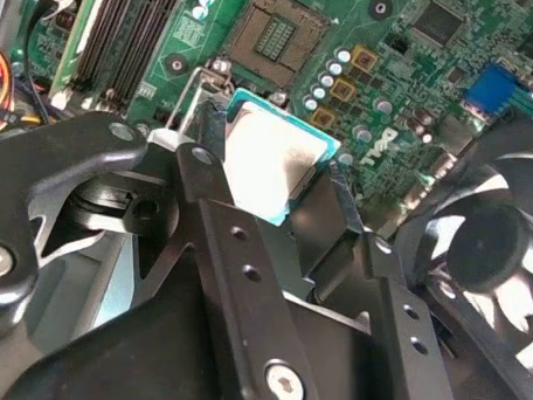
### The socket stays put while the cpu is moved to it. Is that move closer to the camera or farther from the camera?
Farther.

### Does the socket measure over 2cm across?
Yes.

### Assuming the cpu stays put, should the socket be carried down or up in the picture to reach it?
Down.

